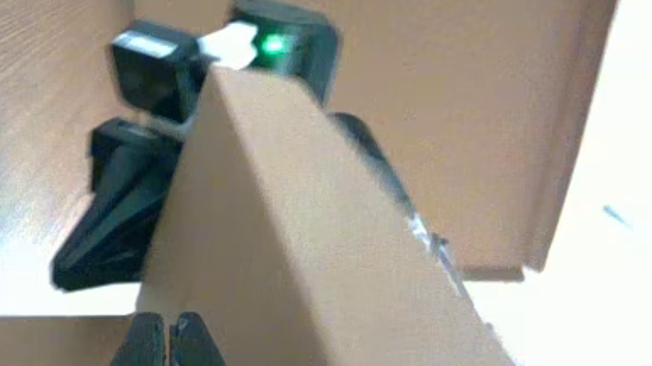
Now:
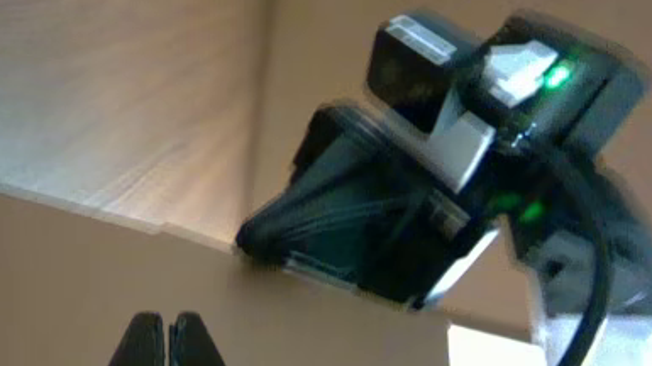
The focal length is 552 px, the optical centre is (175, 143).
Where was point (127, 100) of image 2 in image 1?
[34, 168]
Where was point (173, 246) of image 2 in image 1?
hidden
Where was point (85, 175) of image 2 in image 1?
[12, 261]
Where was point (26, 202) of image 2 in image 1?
out of view
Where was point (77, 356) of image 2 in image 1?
out of view
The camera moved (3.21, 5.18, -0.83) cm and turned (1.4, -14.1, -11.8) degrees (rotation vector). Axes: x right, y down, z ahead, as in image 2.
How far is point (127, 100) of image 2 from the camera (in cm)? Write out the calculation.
Match in image 1: (34, 168)
Lens distortion: small
With the camera's turn undone = (34, 168) rotated by (-1.4, 14.1, 11.8) degrees = (168, 166)
Disparity in y = 166 - 100 = 66 px
Pixels from centre = 166 - 143 = 23 px
Depth = (focal length * move down - pixels from centre * move ahead) / disparity = (552 * 5.18 - 23 * (-0.83)) / 66 = (2859.36 - (-19.09)) / 66 = 2878.45 / 66 = 43.6 cm
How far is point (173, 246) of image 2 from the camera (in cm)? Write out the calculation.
Match in image 1: hidden, so can't triangulate
Estimated depth ≈ 25.7 cm
